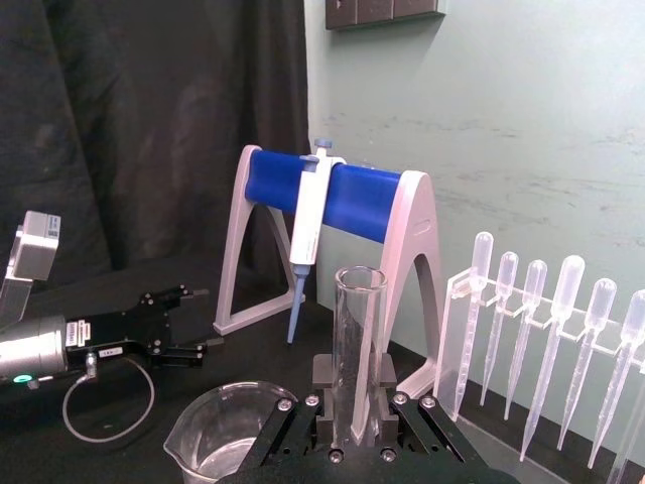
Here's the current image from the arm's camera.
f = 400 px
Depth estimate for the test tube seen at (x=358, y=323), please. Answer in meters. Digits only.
0.133
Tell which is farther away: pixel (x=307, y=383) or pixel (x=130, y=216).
pixel (x=130, y=216)
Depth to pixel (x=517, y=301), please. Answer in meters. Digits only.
0.332
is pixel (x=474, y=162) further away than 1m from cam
No
